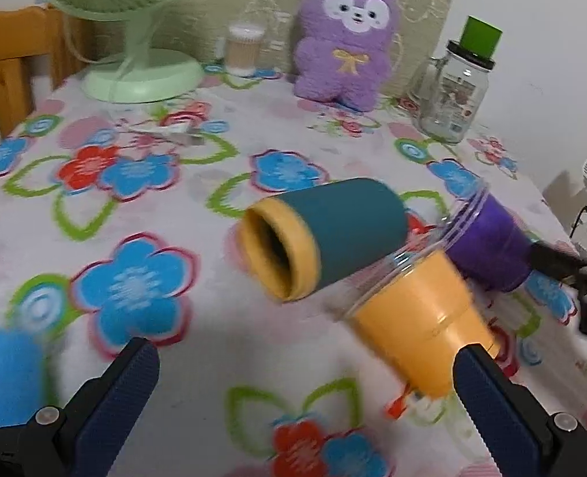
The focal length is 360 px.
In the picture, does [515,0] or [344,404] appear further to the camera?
[515,0]

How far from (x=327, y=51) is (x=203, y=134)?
0.676 ft

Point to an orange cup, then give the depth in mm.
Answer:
[422,316], 173 mm

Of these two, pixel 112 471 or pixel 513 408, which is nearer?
pixel 513 408

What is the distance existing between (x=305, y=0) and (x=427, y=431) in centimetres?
50.7

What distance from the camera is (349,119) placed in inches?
17.66

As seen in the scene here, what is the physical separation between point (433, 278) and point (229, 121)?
29.3cm

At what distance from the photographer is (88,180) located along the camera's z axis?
27.2 cm

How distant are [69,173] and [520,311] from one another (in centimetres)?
42.3

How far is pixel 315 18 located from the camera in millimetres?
410

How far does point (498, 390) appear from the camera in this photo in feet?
0.257

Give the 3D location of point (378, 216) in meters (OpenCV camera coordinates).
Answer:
(0.057, -0.015, 0.231)

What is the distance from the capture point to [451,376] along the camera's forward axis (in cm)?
16.7

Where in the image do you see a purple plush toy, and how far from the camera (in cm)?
[347,33], 40.6 cm

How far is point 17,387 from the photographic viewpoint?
0.110 metres

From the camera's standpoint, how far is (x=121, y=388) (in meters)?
0.084

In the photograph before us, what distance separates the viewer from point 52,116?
1.090 ft

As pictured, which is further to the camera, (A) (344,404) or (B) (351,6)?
(B) (351,6)

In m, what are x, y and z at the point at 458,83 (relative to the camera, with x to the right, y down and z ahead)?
(0.221, -0.209, 0.410)
